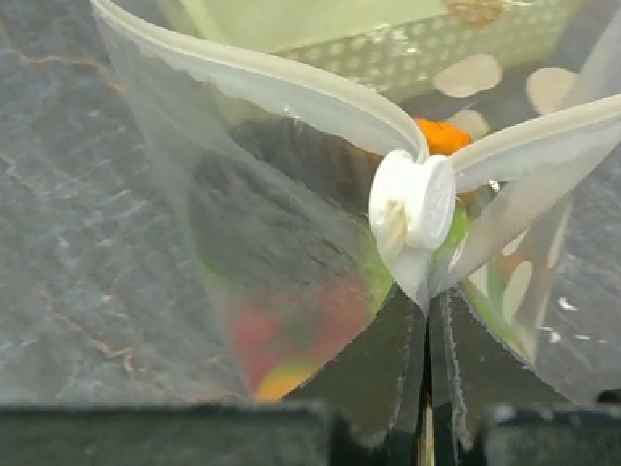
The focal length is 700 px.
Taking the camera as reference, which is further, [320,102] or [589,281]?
[589,281]

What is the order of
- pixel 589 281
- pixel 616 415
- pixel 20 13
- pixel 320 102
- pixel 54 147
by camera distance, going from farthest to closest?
pixel 20 13, pixel 54 147, pixel 589 281, pixel 320 102, pixel 616 415

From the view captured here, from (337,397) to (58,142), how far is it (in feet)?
1.329

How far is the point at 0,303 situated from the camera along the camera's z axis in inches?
15.23

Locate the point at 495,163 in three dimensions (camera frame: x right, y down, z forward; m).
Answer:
(0.034, -0.012, 0.122)

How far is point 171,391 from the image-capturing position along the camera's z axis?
36.4cm

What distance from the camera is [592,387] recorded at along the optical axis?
37.4 cm

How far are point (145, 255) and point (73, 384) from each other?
0.078 metres

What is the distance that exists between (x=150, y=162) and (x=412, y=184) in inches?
13.92

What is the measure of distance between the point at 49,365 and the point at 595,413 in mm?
367

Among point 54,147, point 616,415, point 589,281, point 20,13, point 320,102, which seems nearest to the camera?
point 616,415

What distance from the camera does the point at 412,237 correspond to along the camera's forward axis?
0.113 m

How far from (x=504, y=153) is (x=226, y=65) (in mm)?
63

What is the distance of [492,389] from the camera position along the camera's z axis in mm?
82

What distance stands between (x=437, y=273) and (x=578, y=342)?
1.007 feet

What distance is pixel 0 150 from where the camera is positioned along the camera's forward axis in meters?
0.445

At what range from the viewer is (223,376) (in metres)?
0.369

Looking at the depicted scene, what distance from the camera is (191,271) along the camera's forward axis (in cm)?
40.4

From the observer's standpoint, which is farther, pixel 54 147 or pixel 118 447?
pixel 54 147

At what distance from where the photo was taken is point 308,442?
35 millimetres

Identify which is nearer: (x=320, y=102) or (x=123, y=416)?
(x=123, y=416)

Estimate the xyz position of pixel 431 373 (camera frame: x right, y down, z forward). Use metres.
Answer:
(0.016, 0.019, 0.093)

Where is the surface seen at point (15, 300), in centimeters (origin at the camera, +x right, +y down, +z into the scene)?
(-14.7, 3.4, 38.9)
